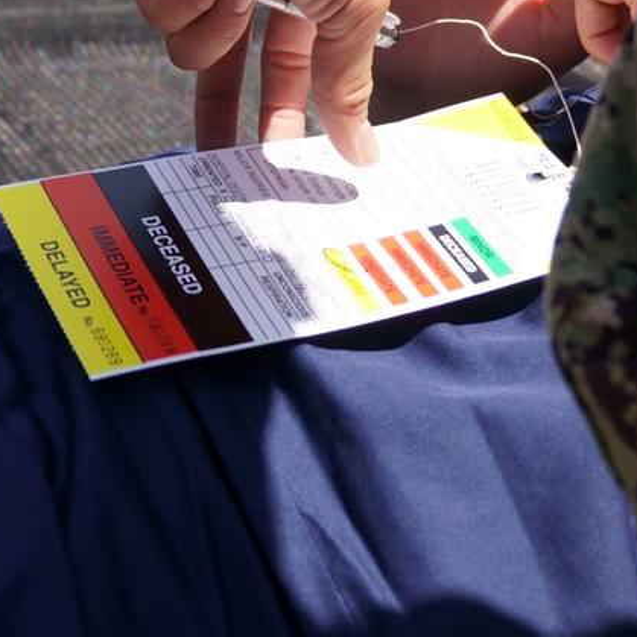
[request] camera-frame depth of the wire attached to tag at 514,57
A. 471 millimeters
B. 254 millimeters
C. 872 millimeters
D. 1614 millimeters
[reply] C
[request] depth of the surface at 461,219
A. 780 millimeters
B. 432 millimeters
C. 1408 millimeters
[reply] A
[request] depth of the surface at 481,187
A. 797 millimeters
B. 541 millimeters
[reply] A
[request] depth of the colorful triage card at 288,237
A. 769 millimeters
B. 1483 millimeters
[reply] A
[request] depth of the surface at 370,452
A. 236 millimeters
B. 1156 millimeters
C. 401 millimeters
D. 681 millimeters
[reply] D
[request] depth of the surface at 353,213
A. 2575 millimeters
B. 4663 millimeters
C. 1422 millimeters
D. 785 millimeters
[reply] D
